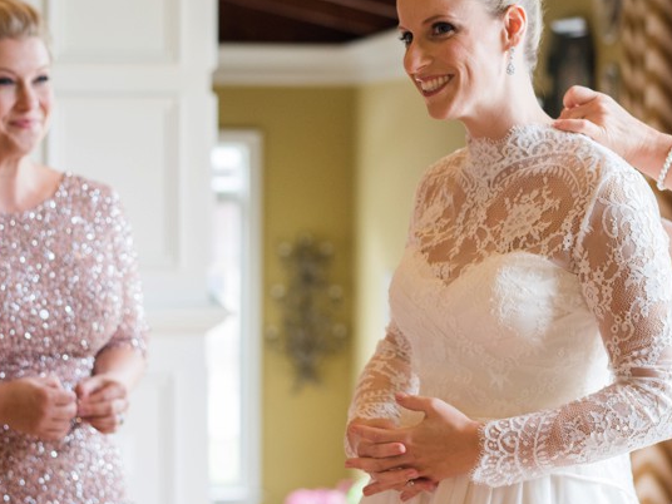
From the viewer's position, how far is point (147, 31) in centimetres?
486

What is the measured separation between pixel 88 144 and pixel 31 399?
2649 millimetres

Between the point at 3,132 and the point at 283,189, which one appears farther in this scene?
the point at 283,189

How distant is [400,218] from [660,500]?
5.12 m

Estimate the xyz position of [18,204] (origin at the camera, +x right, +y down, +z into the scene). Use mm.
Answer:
(-542, -81, 2464)

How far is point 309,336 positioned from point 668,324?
929 cm

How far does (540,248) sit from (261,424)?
9.38 metres

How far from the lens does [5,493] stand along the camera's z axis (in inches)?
94.1

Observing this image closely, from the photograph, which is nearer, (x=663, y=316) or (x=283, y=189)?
(x=663, y=316)

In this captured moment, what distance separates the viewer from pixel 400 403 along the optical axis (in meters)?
1.70

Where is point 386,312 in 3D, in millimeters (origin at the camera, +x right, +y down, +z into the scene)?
(339, 405, 9448)

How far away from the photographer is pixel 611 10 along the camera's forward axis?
491 cm

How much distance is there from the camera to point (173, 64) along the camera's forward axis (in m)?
4.85

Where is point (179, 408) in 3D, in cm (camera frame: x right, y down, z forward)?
(-51, 52, 476)

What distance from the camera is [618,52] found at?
194 inches

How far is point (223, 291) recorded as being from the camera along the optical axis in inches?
438

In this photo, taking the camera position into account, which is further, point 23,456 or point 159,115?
point 159,115

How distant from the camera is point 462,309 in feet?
5.80

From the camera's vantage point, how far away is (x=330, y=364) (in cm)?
1093

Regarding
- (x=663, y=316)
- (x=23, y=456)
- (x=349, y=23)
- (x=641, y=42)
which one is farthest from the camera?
(x=349, y=23)

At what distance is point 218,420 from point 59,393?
8.85m

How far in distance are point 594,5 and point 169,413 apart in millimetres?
2145

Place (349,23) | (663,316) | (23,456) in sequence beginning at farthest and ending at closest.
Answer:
1. (349,23)
2. (23,456)
3. (663,316)
